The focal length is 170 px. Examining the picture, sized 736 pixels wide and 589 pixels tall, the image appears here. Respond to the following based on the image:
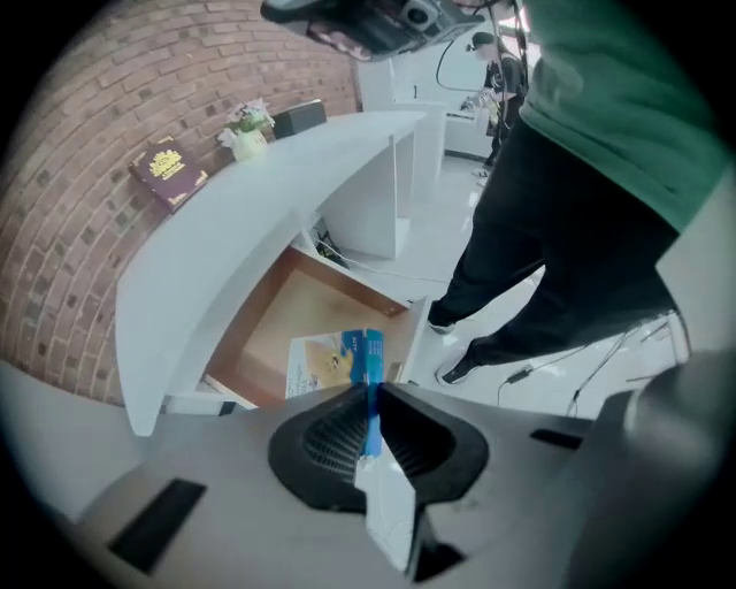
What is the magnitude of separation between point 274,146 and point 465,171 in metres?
1.85

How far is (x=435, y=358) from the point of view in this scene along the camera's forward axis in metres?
0.80

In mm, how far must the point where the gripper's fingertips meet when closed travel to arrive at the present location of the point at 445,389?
834

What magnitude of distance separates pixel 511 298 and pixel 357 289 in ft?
3.32

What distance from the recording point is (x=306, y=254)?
1.053ft

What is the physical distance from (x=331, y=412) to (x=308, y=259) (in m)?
0.31

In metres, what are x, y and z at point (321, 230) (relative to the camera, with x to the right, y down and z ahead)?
(-0.291, -0.396, 1.020)

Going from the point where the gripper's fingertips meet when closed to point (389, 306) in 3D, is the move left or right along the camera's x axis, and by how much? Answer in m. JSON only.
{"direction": "right", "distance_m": 0.037}

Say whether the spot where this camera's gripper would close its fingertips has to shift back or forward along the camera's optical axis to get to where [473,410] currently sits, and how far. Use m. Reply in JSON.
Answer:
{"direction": "back", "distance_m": 0.048}

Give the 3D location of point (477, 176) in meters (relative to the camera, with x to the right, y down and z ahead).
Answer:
(1.109, -1.195, 1.381)

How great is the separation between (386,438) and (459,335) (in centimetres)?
87.8

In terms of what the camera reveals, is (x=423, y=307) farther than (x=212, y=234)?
Yes

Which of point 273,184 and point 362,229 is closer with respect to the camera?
point 273,184

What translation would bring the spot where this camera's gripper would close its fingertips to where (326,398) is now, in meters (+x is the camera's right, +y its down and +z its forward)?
(-0.030, 0.000, -0.030)

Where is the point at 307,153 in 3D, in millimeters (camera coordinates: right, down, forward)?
(-128, -297, 294)

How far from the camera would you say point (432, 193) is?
123.1cm

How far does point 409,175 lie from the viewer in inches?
31.98

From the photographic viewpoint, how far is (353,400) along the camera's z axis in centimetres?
8.5

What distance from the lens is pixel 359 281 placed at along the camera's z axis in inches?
13.11

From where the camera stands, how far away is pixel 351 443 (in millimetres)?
85

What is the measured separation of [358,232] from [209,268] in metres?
0.86

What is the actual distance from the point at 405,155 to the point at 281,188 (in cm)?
80.0

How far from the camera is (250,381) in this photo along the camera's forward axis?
30.1 centimetres

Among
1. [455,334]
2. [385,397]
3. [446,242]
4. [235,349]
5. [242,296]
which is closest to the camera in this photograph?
[385,397]

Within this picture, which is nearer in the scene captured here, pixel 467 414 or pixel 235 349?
pixel 467 414

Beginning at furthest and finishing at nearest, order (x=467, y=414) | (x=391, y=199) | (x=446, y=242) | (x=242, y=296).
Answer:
(x=446, y=242)
(x=391, y=199)
(x=242, y=296)
(x=467, y=414)

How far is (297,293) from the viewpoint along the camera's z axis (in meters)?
0.38
